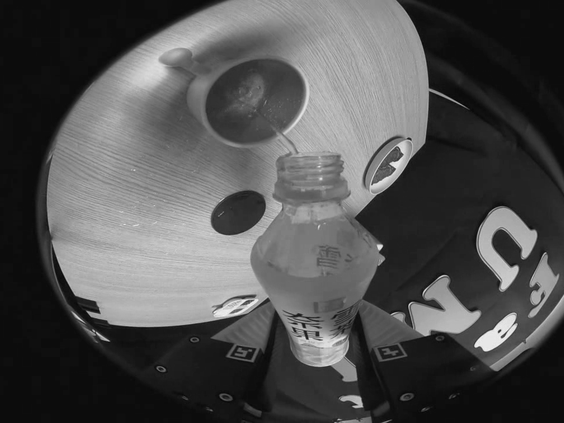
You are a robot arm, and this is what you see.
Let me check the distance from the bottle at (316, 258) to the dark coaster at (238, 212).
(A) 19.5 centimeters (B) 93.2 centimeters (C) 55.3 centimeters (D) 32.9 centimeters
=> D
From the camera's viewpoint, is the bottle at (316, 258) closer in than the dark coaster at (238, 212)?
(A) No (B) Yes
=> B
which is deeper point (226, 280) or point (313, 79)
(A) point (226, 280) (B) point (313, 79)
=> A
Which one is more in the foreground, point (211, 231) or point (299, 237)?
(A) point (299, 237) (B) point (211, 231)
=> A
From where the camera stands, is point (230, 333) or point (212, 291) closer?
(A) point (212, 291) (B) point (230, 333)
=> B
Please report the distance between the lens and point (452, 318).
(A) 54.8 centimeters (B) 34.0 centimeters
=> B
